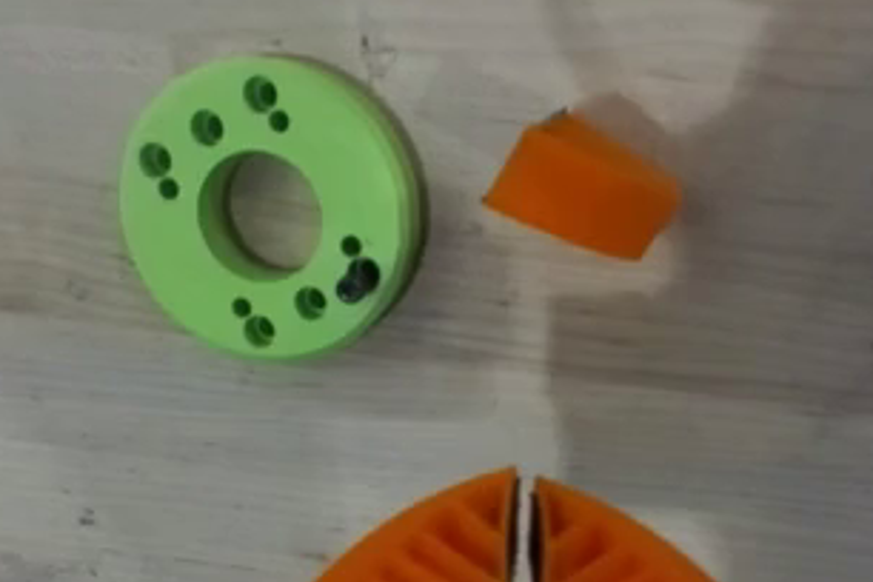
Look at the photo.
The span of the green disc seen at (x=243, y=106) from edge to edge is 9 cm.
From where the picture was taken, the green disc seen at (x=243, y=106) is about 29 cm away.
